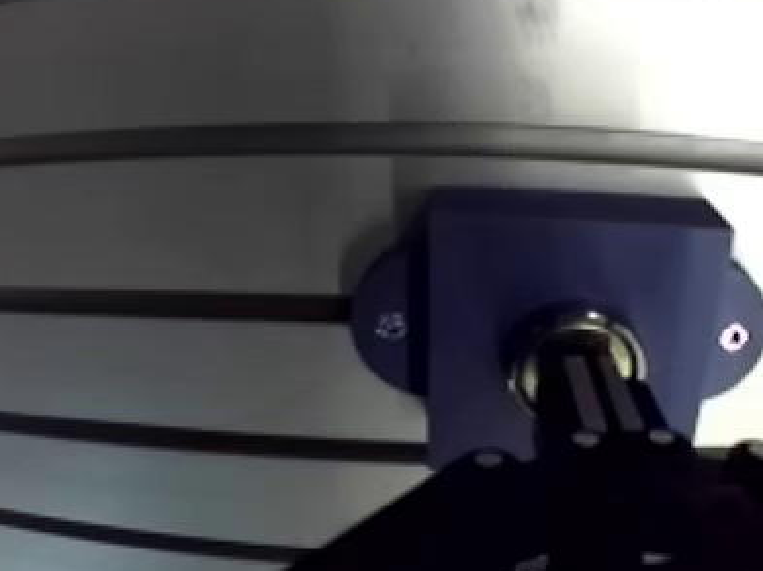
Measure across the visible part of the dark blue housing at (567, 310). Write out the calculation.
Physical size: about 11.4 cm
Edge pixels: (353, 337), (757, 288)
Size in pixels = sqrt((757 - 353)^2 + (337 - 288)^2) = 407 px
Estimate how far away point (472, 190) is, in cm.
19.1
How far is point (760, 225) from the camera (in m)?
0.20
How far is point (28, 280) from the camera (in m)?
0.21
